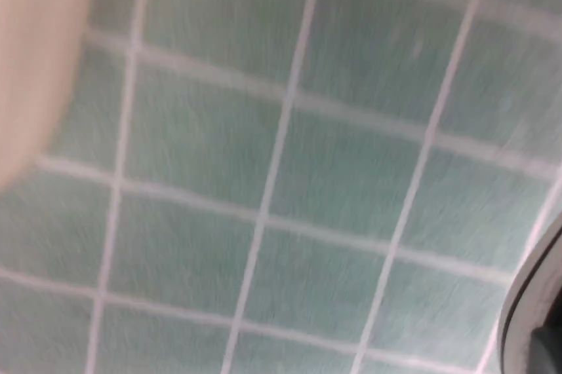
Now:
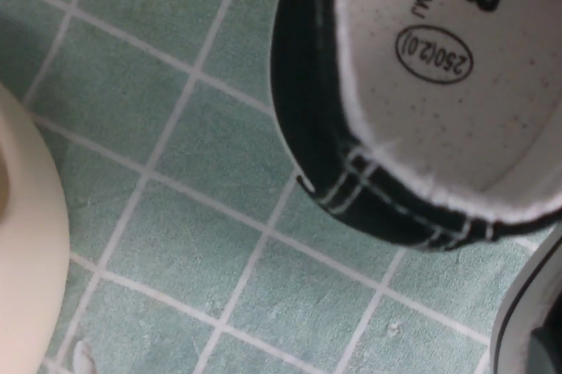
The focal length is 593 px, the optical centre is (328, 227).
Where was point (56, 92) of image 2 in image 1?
out of view
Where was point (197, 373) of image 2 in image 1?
out of view
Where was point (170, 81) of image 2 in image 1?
out of view
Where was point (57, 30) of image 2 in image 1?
out of view
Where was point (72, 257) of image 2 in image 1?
out of view
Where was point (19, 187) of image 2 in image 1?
out of view
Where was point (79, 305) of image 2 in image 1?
out of view
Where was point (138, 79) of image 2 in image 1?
out of view
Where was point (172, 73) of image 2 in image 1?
out of view
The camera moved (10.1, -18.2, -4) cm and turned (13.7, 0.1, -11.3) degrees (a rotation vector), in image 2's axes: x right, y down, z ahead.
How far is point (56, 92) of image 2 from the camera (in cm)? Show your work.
Same point in image 1: out of view, so can't triangulate
Estimated depth ≈ 21.4 cm
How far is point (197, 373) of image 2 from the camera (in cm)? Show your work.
Same point in image 1: out of view, so can't triangulate
Estimated depth ≈ 22.7 cm
